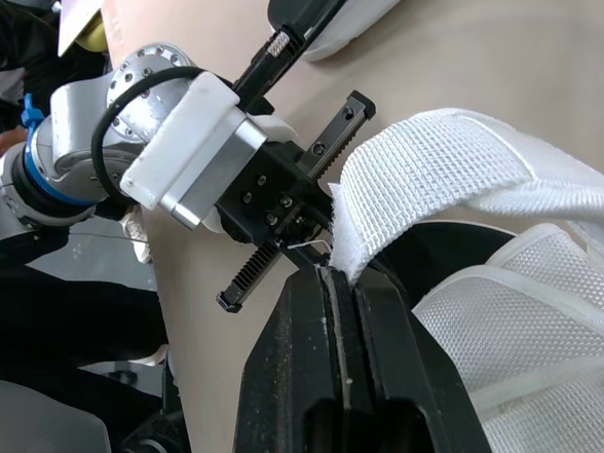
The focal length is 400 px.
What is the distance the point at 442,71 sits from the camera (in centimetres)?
23.9

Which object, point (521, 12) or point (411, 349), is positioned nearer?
point (411, 349)

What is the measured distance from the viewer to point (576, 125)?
189mm

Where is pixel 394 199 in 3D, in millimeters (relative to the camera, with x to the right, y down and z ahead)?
(17, -5, 74)

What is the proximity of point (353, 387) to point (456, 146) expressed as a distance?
0.046 meters

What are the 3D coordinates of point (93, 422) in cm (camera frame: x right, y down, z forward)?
(-15.6, 14.7, 29.5)

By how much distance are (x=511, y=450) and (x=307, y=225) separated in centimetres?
11.8

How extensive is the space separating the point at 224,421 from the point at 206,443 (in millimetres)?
21

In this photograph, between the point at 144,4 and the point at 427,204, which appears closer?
the point at 427,204

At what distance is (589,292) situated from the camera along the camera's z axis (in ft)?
0.363

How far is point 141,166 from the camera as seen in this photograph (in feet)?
0.415

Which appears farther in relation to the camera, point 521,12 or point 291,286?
point 521,12

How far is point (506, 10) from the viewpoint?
0.226 metres

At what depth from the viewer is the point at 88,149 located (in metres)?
0.222

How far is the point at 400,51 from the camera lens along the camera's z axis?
259 millimetres

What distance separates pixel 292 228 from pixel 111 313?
0.819m

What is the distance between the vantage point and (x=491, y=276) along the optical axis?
5.31 inches

